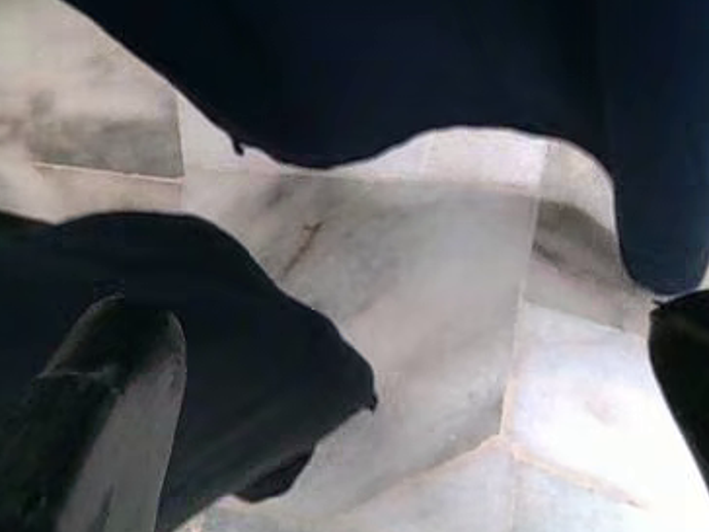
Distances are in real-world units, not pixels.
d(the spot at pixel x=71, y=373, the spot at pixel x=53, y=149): 856 millimetres
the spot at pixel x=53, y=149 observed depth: 858 millimetres
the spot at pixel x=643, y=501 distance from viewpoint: 598 millimetres
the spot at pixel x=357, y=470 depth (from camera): 665 millimetres
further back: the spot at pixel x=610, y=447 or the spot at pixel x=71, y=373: the spot at pixel x=610, y=447
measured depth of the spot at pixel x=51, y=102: 873 millimetres
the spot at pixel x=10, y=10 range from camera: 924 millimetres
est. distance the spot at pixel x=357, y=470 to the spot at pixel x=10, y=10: 690 millimetres
